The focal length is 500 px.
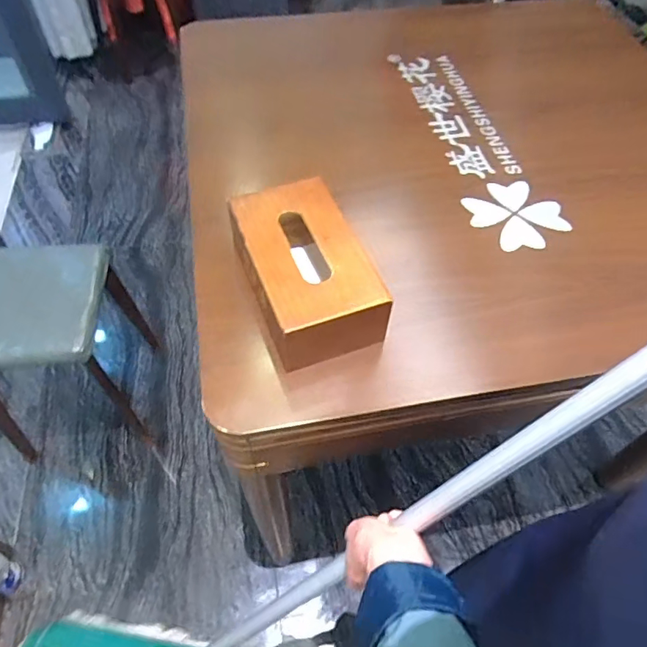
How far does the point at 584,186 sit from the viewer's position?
794mm

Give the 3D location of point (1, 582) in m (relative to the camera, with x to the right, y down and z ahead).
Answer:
(-0.642, 0.515, 1.004)

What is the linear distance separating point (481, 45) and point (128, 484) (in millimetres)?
1297

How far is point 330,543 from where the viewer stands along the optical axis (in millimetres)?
1195

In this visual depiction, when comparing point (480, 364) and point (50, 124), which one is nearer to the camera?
point (480, 364)

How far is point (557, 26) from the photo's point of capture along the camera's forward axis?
1.070 meters

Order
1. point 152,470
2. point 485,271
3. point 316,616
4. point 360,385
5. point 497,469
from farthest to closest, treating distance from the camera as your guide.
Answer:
1. point 152,470
2. point 316,616
3. point 485,271
4. point 360,385
5. point 497,469

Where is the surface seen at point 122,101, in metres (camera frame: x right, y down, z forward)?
(-0.845, -0.931, 2.116)

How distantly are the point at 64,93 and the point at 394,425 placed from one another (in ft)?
6.961

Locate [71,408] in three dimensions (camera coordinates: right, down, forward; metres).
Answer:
(-0.682, 0.231, 1.366)

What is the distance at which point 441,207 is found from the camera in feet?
2.452

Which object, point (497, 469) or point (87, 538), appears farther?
point (87, 538)

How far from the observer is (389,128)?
2.904 feet

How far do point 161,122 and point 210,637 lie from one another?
6.234 feet

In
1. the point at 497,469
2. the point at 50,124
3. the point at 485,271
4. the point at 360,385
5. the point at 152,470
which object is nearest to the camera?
the point at 497,469

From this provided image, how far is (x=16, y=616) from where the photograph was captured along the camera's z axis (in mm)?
1099

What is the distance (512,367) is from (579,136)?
19.67 inches

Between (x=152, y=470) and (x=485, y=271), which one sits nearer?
(x=485, y=271)

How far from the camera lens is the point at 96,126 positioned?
2051mm

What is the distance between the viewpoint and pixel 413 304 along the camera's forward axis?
2.092ft

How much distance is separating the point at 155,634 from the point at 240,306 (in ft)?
2.706

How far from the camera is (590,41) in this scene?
1.018 meters

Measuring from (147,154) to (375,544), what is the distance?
1.936 m
